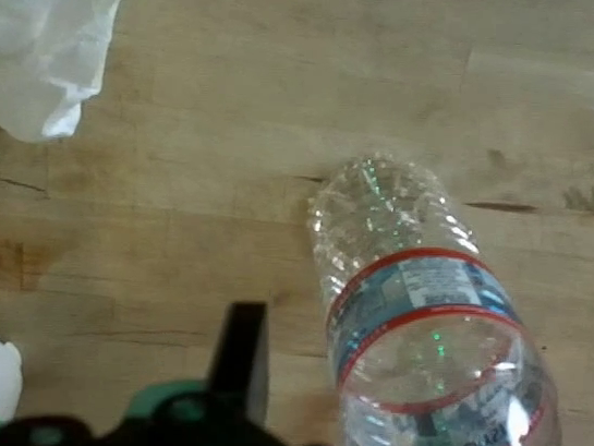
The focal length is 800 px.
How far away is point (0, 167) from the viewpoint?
13.42 inches

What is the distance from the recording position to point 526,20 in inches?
12.93

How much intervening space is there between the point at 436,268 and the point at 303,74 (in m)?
0.122

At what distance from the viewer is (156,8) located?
0.318 m

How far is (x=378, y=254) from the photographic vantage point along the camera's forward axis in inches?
10.40

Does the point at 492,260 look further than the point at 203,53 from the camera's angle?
Yes

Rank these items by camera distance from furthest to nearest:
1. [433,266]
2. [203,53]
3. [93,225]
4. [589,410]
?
[589,410] → [93,225] → [203,53] → [433,266]

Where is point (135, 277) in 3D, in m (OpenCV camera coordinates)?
(-0.073, 0.025, 0.367)

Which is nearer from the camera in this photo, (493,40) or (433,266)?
(433,266)

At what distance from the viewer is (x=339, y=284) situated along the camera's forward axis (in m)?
0.272

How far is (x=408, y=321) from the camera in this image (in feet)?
0.735

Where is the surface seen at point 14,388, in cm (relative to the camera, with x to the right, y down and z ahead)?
(-12.9, 7.6, 37.1)

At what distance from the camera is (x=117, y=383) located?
39.0 centimetres

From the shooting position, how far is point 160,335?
1.248 ft

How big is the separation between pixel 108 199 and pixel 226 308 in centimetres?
7.5

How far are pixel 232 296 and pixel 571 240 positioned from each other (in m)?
0.162

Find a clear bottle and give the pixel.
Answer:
(435, 339)

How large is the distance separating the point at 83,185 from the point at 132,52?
62 mm
